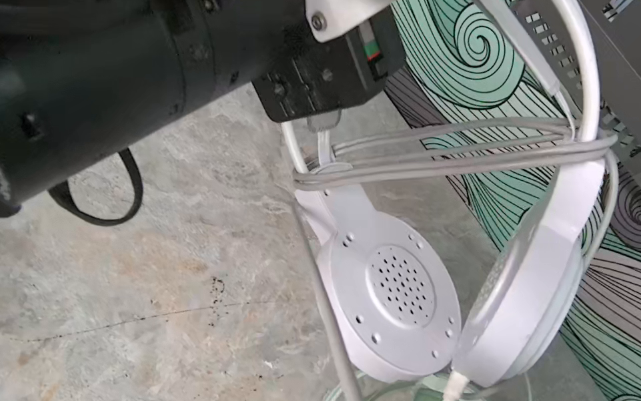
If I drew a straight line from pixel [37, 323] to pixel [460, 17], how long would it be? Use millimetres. 656
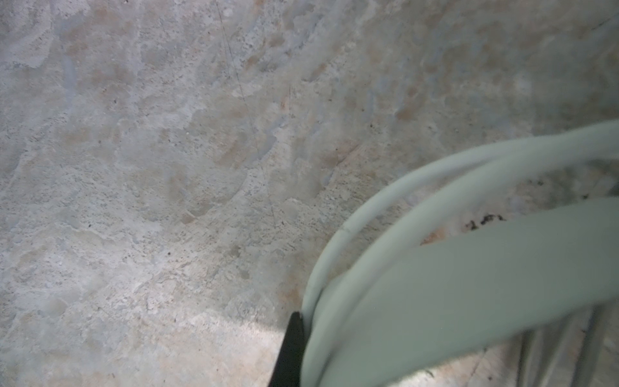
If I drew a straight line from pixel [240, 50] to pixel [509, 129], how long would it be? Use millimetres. 145
